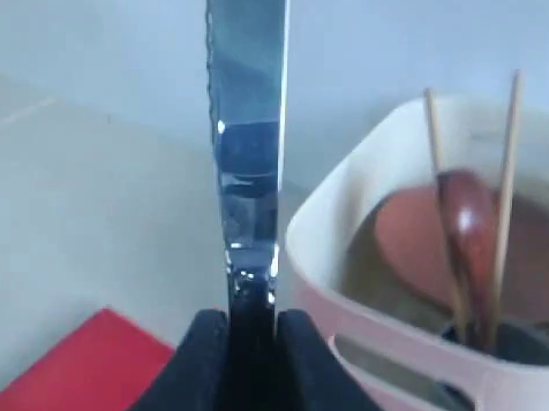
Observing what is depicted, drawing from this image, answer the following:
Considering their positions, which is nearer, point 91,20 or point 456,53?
point 456,53

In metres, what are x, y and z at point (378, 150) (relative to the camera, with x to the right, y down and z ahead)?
(0.079, -0.042, 0.434)

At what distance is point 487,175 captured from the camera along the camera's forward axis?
18.97 inches

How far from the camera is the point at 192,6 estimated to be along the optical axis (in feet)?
1.97

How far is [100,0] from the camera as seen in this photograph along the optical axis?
26.87 inches

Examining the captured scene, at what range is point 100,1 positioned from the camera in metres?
0.68

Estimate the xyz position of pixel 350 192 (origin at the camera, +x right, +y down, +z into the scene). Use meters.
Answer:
(0.054, -0.009, 0.408)

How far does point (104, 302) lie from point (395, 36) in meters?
0.34

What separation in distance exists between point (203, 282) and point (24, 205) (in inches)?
9.41

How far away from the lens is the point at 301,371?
0.09m

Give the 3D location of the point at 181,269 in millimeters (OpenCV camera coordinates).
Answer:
(-84, 59, 514)

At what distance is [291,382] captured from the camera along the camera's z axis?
0.09 meters

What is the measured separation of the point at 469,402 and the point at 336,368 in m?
0.25

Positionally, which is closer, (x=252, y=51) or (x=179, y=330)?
(x=252, y=51)

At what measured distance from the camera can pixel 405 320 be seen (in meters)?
0.44

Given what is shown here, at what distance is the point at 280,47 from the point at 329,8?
0.45 m

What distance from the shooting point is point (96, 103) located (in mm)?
801

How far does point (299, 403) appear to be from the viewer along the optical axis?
0.08 metres

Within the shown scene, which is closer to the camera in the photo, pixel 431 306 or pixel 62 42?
pixel 431 306

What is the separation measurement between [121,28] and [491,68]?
44.2cm

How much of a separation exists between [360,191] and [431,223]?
0.190 ft

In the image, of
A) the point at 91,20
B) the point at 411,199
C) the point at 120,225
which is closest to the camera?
the point at 411,199

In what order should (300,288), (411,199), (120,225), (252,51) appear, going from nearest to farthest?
(252,51) → (300,288) → (411,199) → (120,225)
